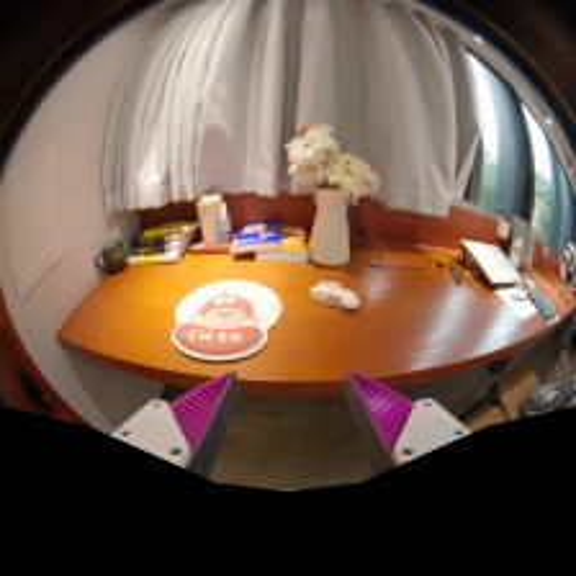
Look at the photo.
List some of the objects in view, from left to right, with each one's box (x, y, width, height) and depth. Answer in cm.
dark green mug: [95, 239, 34, 34]; 56.1 cm
pink cartoon placemat: [172, 280, 111, 80]; 42.6 cm
white tumbler: [195, 193, 26, 49]; 63.8 cm
clear plastic bottle: [219, 201, 12, 43]; 66.7 cm
blue book: [231, 221, 52, 34]; 67.3 cm
white flower bouquet: [285, 123, 93, 80]; 44.8 cm
white flower vase: [309, 188, 41, 79]; 59.6 cm
white computer mouse: [339, 288, 21, 23]; 45.9 cm

